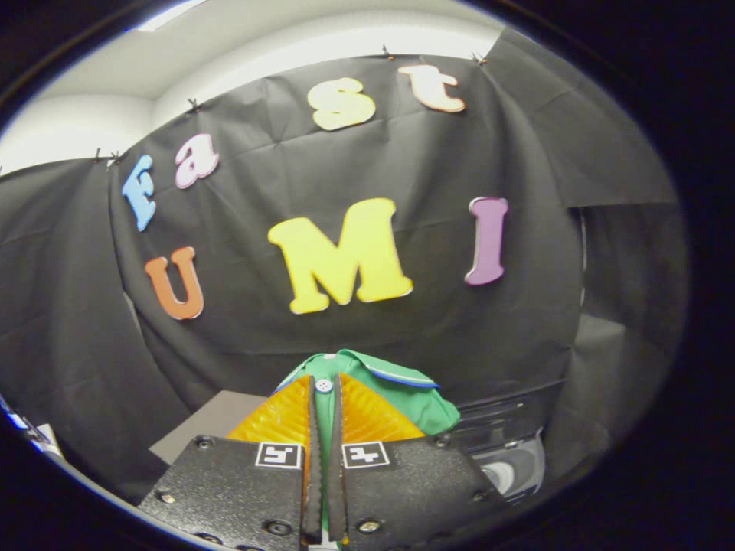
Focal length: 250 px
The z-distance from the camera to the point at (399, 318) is 0.688 m.
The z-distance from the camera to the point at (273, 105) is 0.540 m.
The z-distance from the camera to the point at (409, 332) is 0.701 m.
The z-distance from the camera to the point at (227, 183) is 0.609 m.
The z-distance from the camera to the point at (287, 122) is 0.557 m.
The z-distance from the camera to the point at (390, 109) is 0.541 m.
